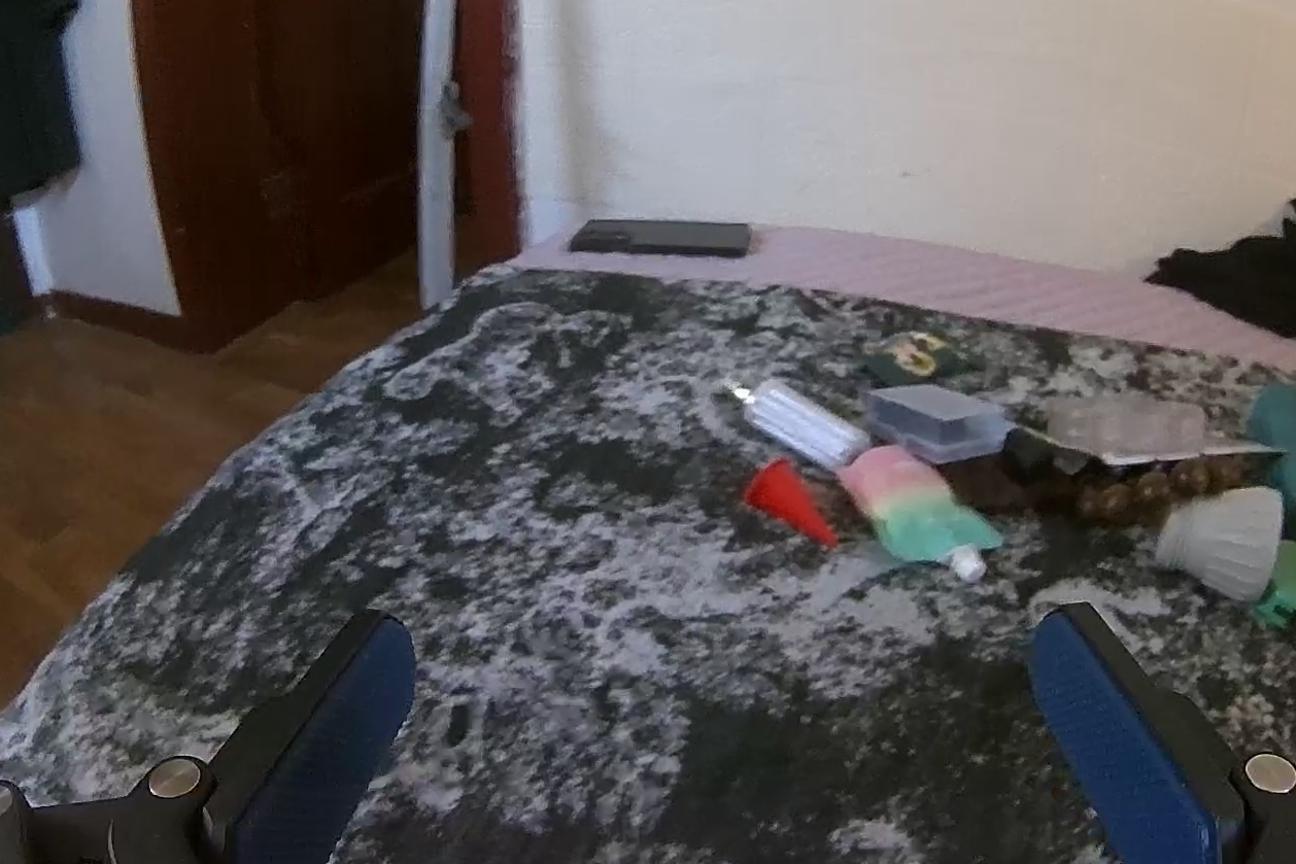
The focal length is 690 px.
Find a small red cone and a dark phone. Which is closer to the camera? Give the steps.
Small red cone: at (777, 488), depth ≈ 34.7 cm
Dark phone: at (600, 237), depth ≈ 68.4 cm
Depths: 34.7 < 68.4
Answer: small red cone
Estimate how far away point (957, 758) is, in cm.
22.7
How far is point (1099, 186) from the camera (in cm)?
69.8
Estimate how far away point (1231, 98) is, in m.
0.59
